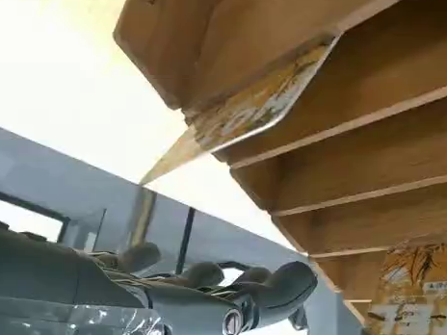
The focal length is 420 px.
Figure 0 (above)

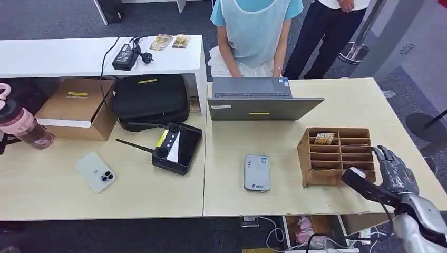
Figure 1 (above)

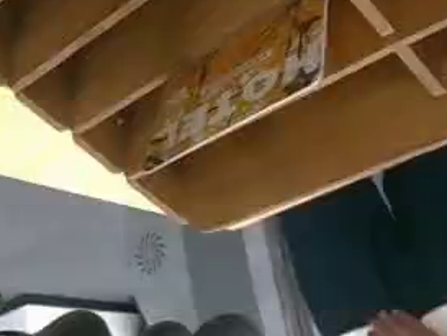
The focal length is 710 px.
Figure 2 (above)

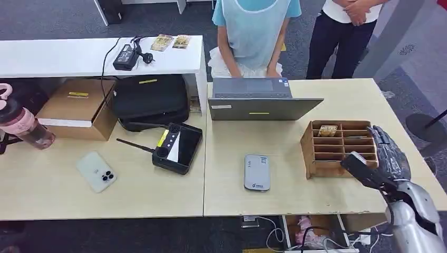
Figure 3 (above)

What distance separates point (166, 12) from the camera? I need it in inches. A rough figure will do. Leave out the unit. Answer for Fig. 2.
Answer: 8
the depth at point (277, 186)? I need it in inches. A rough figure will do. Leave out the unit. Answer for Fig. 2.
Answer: 10
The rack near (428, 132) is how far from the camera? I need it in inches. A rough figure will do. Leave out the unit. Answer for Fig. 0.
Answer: 5
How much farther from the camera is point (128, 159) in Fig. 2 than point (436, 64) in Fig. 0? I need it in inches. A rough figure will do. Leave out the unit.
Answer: 5
